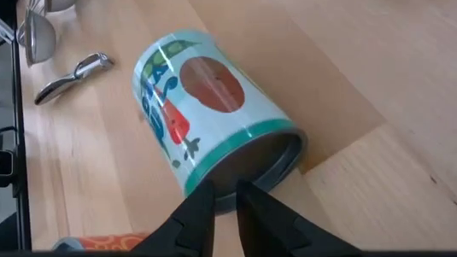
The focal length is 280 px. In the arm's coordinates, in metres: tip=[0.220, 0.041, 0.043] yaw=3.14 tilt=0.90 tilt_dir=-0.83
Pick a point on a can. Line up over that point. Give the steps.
Can: pixel (230, 139)
Spot straight below the gripper: (289, 198)
Offset right in the image ≈ 0.004 m
Offset up in the image ≈ 0.019 m
Image right, in the arm's axes = (cos(yaw), sin(yaw)) = (cos(3.14), sin(3.14)) = (-1.000, 0.002)
Image up, in the arm's axes = (-sin(yaw), cos(yaw)) = (-0.002, -1.000)
Move = offset right · image right + offset up · image up = 0.004 · (-1.000, 0.002) + 0.019 · (-0.002, -1.000) = (-0.004, -0.019) m
Target = tip + move = (0.220, 0.041) + (-0.004, -0.019) = (0.216, 0.022) m
Distance to move = √((-0.004)² + (-0.019)²) = 0.019 m
Lined up to begin with (within 0.02 m)? 0.019 < 0.02, so yes
